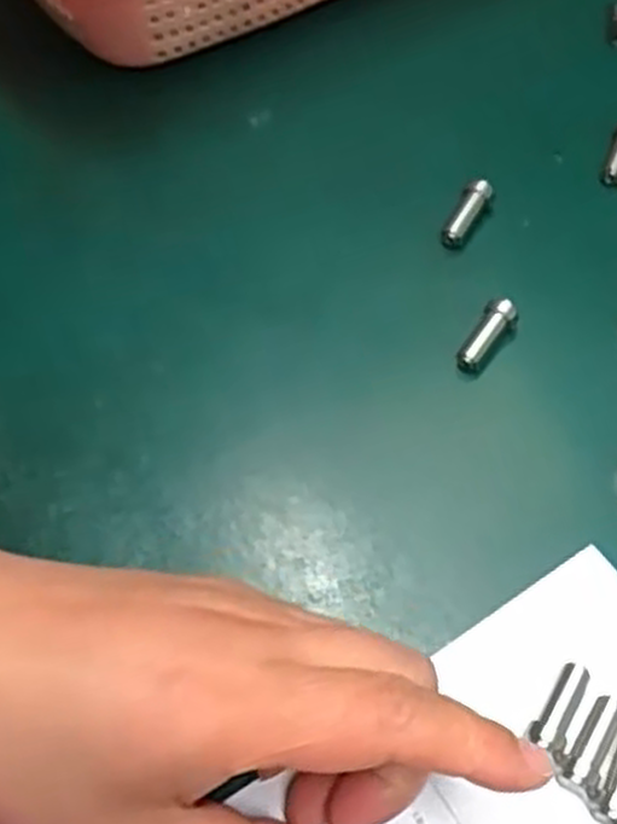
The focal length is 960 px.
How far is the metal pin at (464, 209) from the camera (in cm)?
35.4
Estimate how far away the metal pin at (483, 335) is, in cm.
32.7
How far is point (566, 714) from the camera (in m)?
0.265
